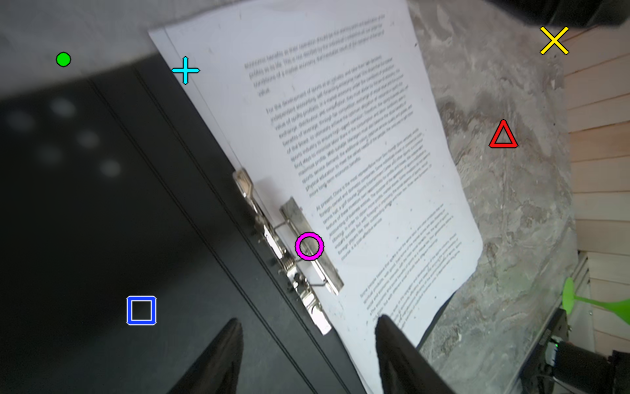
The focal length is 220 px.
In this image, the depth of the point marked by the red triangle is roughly 12.7 inches.
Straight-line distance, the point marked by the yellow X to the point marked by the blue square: 28.3 inches.
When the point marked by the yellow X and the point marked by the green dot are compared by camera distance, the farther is the point marked by the yellow X.
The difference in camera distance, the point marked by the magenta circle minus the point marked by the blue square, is 1.8 inches.
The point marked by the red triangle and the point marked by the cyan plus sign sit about 16.1 inches from each other.
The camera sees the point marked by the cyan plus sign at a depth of 4.9 inches.
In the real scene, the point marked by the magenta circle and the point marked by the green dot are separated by 6.3 inches, point to point.
